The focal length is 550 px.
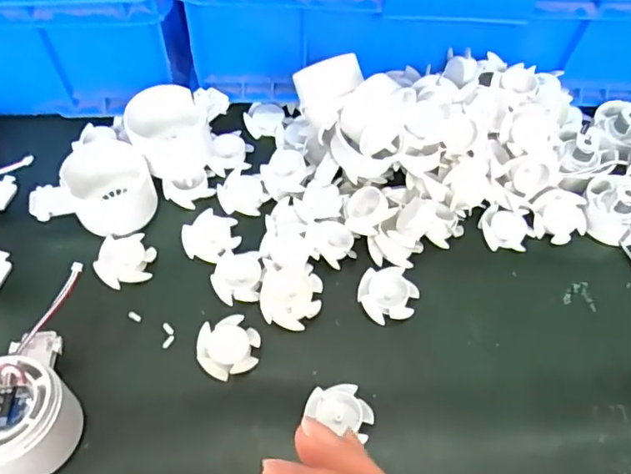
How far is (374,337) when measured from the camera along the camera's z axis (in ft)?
1.238

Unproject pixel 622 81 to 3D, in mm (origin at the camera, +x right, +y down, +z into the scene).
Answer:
(272, -138, 476)

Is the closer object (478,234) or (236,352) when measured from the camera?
(236,352)

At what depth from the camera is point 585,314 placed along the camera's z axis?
1.267ft

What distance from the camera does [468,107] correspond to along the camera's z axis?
0.410m

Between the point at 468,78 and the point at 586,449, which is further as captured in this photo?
the point at 468,78

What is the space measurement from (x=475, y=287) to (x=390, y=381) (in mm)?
98

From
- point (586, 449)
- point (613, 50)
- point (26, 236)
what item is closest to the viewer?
point (586, 449)

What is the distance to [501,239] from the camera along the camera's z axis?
40.8 centimetres

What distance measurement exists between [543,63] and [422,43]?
10.6cm

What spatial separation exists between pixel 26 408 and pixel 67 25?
27.1cm

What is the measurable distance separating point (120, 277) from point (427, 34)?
317 millimetres

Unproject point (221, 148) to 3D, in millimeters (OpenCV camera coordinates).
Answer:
(-78, -73, 456)

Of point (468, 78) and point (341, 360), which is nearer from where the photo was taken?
point (341, 360)

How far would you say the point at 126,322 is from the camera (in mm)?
379

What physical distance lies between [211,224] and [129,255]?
0.204 feet

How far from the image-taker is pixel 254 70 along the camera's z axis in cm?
45.1

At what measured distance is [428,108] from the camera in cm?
40.7

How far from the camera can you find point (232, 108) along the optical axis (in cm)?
49.2

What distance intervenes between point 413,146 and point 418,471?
0.731 ft

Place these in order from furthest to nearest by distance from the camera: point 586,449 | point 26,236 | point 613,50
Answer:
point 613,50, point 26,236, point 586,449

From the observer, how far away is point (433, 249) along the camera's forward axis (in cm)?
41.3

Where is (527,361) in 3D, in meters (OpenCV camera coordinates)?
(0.143, 0.084, 0.366)
